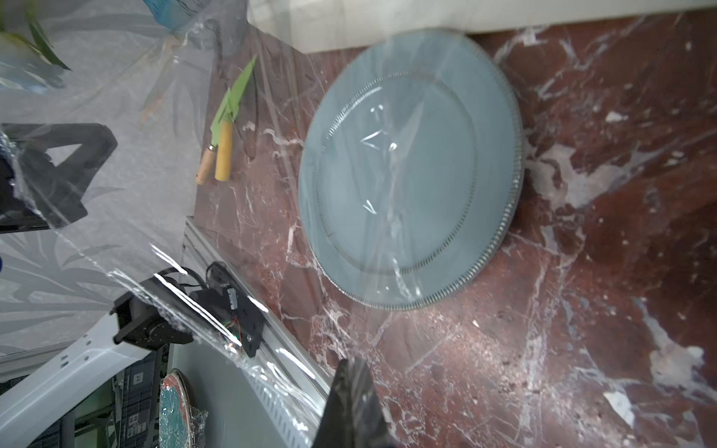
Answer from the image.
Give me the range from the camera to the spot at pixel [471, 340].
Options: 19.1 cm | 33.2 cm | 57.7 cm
19.1 cm
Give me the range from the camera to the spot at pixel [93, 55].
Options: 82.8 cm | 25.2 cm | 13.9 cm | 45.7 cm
45.7 cm
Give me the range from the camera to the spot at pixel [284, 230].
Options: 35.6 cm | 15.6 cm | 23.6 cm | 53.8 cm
35.6 cm
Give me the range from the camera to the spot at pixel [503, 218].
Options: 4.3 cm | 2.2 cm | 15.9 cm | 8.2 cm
15.9 cm
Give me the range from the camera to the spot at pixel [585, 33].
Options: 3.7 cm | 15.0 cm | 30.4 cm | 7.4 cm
15.0 cm
